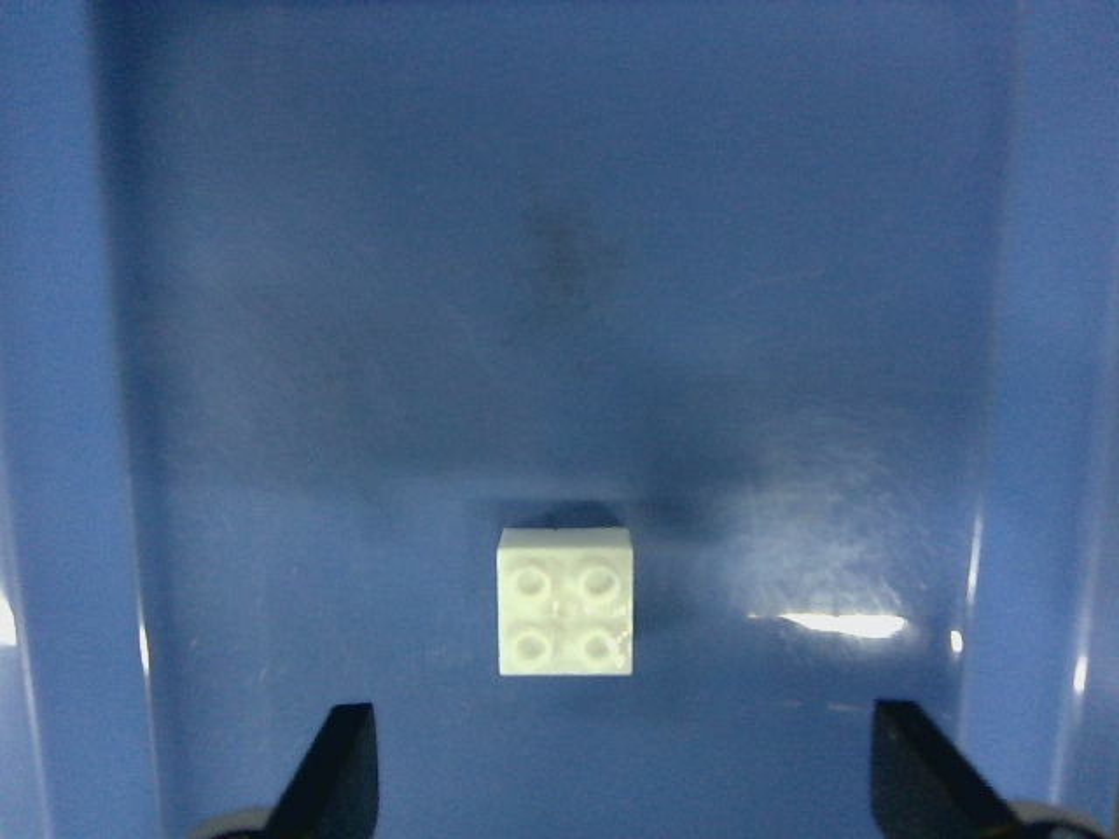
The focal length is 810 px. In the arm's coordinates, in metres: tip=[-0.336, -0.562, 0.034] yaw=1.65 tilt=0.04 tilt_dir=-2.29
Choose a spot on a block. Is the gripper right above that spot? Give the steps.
Block: at (565, 581)
Going straight down, the gripper lands at: (620, 651)
Gap right in the image ~ -0.013 m
Gap up in the image ~ 0.017 m
Image right, in the arm's axes = (cos(yaw), sin(yaw)) = (cos(1.65), sin(1.65)) = (-0.079, 0.997)
Image up, in the arm's axes = (-sin(yaw), cos(yaw)) = (-0.997, -0.079)
Move = gap right * image right + gap up * image up = -0.013 * (-0.079, 0.997) + 0.017 * (-0.997, -0.079) = (-0.016, -0.014) m
Goal = tip + move = (-0.336, -0.562) + (-0.016, -0.014) = (-0.352, -0.576) m
Length of the move = sqrt((-0.016)**2 + (-0.014)**2) = 0.021 m
Lined up (within 0.02 m)? 0.021 >= 0.02, so no
